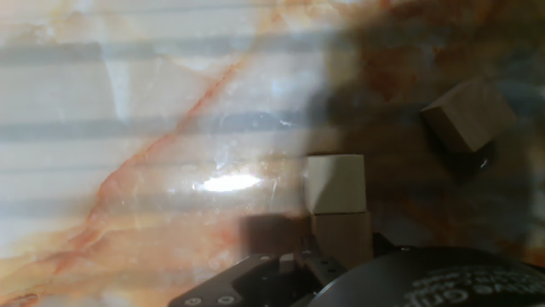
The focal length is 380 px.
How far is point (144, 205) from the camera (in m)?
0.228
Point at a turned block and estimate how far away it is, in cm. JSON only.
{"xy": [341, 230], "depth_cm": 20.1}
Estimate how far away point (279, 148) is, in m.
0.229
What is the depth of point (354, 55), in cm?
22.8
